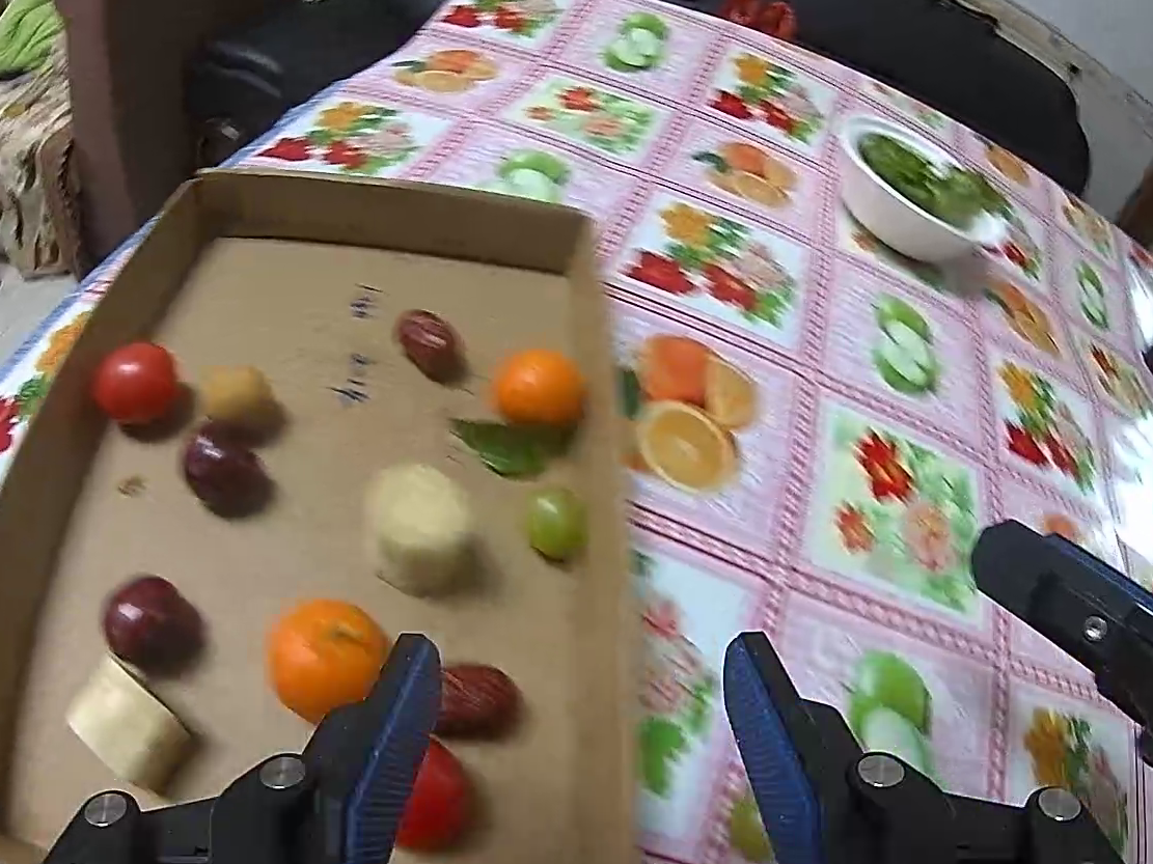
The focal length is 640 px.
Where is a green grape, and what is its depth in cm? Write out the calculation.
Position in the image: (555, 521)
Endpoints: (555, 488), (555, 563)
Span in the image = 563 - 488 = 75 px
Physical span: about 2.6 cm
Distance from the camera = focal length * physical span / span in the image = 640 * 2.6 / 75 = 22.2 cm
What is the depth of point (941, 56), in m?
1.076
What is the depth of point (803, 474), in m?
0.277
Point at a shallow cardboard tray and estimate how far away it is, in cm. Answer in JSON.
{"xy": [280, 212], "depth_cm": 27.4}
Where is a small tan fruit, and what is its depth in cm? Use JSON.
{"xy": [236, 394], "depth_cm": 20.5}
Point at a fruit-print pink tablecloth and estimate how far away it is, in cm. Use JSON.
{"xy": [820, 422], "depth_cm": 29.7}
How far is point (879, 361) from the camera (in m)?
0.333
